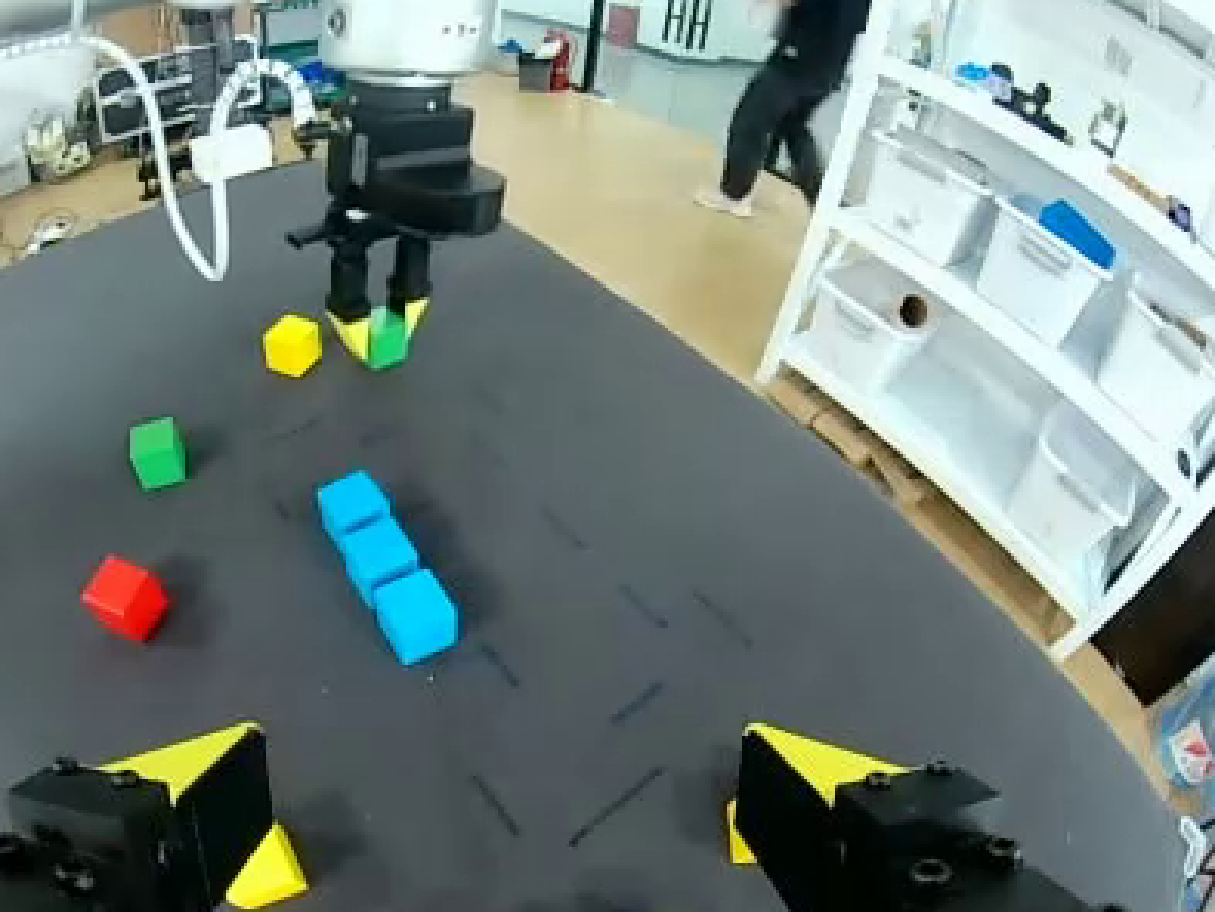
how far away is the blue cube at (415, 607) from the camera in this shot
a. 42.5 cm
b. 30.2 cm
b. 30.2 cm
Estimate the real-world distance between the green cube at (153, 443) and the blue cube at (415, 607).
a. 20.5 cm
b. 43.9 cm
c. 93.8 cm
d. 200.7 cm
a. 20.5 cm
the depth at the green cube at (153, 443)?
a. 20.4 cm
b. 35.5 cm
b. 35.5 cm
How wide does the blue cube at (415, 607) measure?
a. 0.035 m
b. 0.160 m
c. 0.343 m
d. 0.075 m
a. 0.035 m
